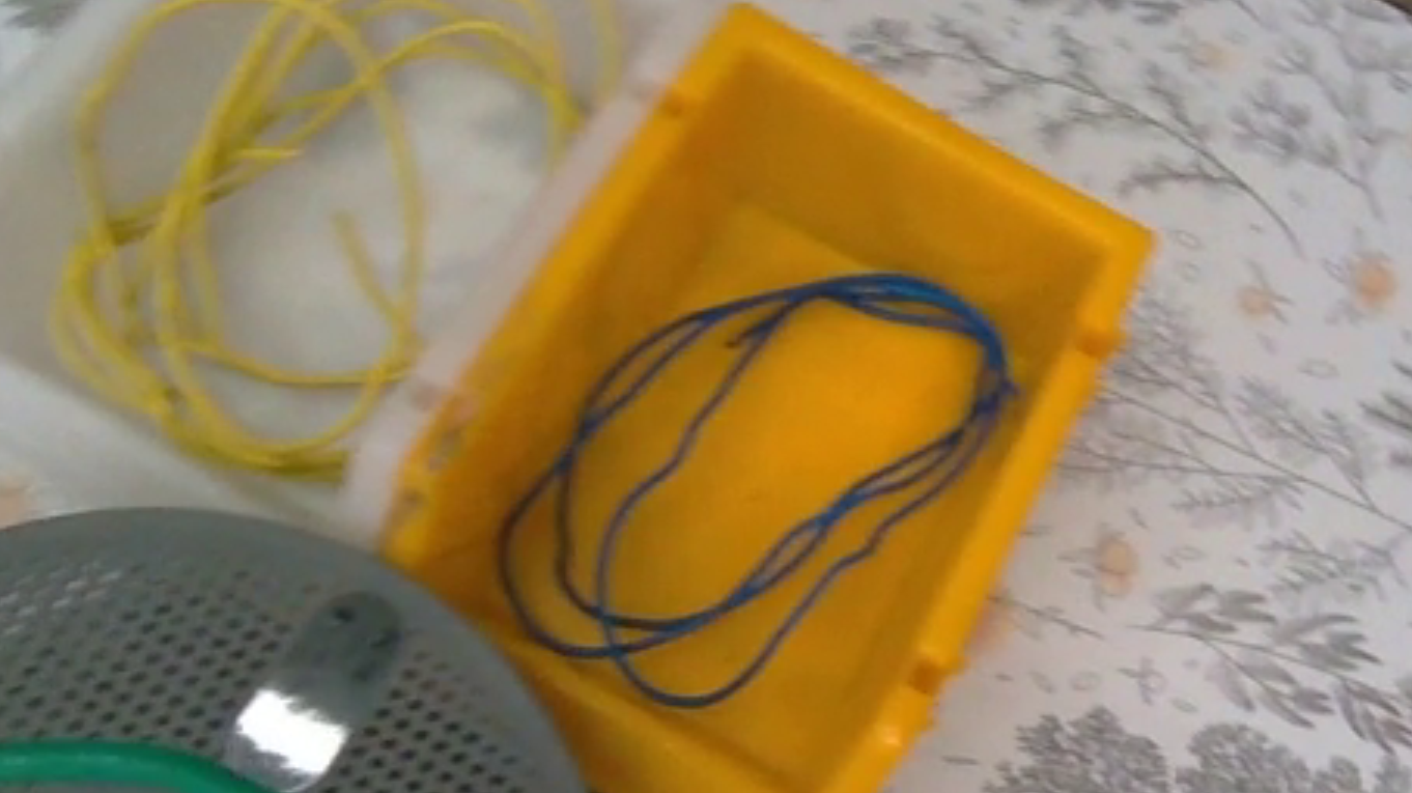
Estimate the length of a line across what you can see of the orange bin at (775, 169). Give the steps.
Actual span ~ 12.2 cm
Edge pixels: (511, 307), (993, 580)
Span in the image = sqrt((993 - 511)**2 + (580 - 307)**2) = 554 px
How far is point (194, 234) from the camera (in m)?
0.314
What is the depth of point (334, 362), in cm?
33.6
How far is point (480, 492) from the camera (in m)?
0.283
